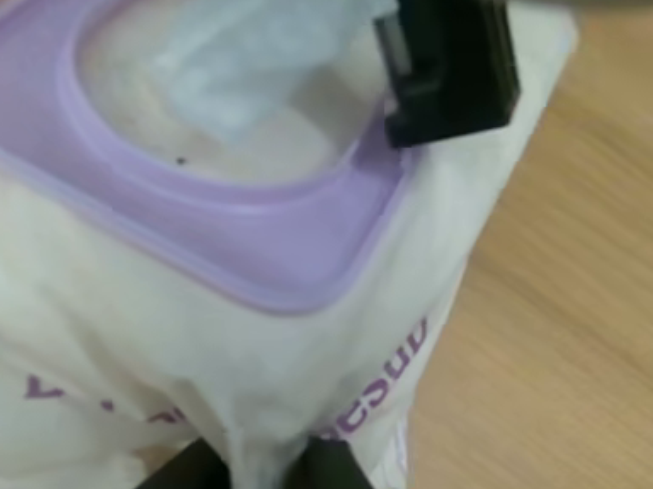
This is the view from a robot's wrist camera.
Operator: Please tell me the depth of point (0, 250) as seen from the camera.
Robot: The camera is 11 cm from point (0, 250).
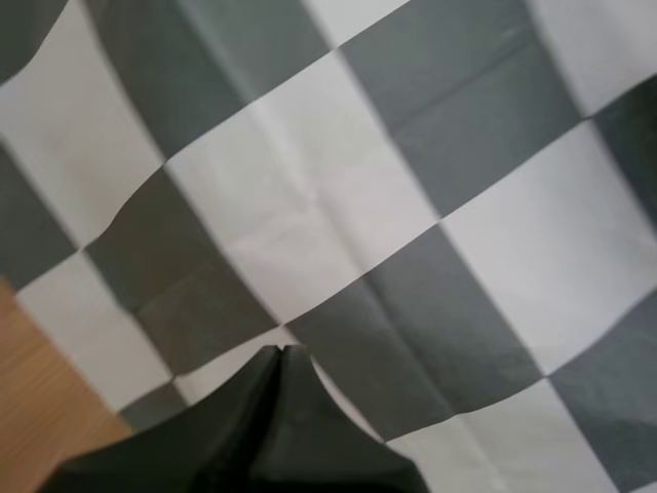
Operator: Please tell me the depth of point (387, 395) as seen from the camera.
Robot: The camera is 35 cm from point (387, 395).
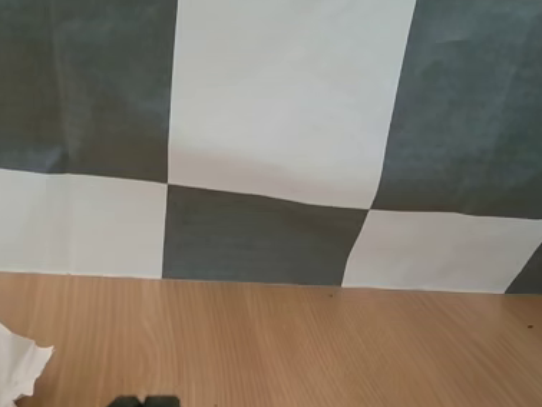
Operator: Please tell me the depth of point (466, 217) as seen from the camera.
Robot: The camera is 47 cm from point (466, 217).
